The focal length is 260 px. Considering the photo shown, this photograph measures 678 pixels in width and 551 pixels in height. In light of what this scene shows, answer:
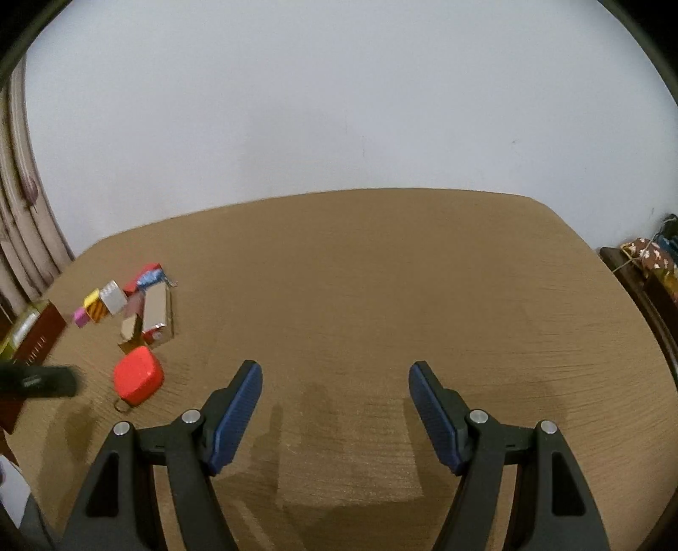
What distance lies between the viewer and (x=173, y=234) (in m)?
0.369

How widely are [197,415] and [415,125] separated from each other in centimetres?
47.4

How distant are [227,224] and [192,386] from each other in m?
0.265

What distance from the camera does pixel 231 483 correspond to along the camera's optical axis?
4.01 inches

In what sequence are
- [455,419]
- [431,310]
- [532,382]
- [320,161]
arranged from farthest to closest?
[320,161], [431,310], [532,382], [455,419]

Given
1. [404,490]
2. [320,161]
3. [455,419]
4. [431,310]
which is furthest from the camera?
[320,161]

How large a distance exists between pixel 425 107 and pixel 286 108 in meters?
0.240

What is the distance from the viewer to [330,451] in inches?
4.46

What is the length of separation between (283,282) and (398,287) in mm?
97

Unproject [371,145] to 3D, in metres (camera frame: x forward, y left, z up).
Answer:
(0.402, -0.065, 0.253)

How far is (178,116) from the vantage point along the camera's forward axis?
0.376m

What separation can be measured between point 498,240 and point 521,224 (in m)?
0.072

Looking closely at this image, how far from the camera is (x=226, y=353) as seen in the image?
6.77 inches

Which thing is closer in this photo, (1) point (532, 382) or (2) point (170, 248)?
(1) point (532, 382)

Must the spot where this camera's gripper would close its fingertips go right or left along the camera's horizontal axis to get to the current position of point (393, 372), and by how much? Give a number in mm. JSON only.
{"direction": "right", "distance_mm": 33}

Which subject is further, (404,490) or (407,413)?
(407,413)

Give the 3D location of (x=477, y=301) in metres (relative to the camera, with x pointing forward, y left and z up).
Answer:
(0.176, -0.109, -0.008)

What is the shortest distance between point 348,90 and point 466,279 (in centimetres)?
36.5

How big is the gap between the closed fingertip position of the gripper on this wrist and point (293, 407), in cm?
3.8

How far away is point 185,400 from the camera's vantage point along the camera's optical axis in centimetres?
14.2

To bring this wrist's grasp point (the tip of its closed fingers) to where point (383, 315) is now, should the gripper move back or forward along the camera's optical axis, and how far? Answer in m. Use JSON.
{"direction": "forward", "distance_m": 0.051}

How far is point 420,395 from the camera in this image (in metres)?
0.095

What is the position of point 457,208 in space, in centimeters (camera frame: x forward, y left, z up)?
(29.9, -15.9, 10.5)

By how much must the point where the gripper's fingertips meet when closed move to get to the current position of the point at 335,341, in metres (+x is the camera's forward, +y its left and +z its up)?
(0.039, 0.000, 0.003)

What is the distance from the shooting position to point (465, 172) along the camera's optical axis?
1.316 feet

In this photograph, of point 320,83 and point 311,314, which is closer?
point 311,314

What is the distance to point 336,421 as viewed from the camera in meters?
0.126
